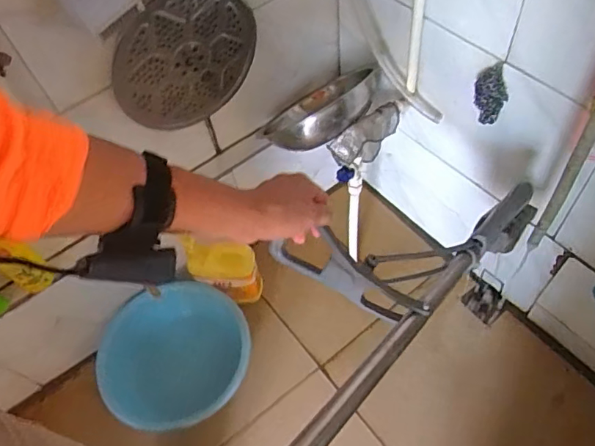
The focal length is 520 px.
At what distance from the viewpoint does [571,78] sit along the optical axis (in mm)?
761

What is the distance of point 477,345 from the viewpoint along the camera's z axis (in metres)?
1.225

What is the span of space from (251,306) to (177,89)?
0.591 meters

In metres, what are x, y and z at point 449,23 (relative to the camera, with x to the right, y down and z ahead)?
(0.261, -0.343, 0.877)

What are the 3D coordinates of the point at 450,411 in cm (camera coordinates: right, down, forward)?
(32.6, 40.2, 108.6)

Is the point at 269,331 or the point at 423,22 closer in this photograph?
the point at 423,22

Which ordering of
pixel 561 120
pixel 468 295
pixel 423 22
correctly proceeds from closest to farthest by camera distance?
pixel 561 120
pixel 423 22
pixel 468 295

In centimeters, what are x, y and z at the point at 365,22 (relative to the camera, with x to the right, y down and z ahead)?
(13.6, -39.9, 102.1)

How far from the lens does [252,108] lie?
1.118 m

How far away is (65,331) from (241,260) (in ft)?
1.494

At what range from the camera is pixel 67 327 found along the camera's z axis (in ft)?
4.006

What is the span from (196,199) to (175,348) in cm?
82.3

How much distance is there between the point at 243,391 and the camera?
1181 millimetres

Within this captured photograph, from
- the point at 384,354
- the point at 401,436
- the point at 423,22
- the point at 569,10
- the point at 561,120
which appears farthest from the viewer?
the point at 401,436

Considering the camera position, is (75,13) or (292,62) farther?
(292,62)

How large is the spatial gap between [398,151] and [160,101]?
583 millimetres

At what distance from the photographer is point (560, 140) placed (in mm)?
811

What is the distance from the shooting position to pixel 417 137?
114.0 centimetres

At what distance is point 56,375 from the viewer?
3.943ft

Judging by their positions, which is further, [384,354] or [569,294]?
[569,294]

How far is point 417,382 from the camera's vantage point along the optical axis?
111.4 cm

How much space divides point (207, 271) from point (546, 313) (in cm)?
74.9

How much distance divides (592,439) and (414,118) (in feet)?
2.501
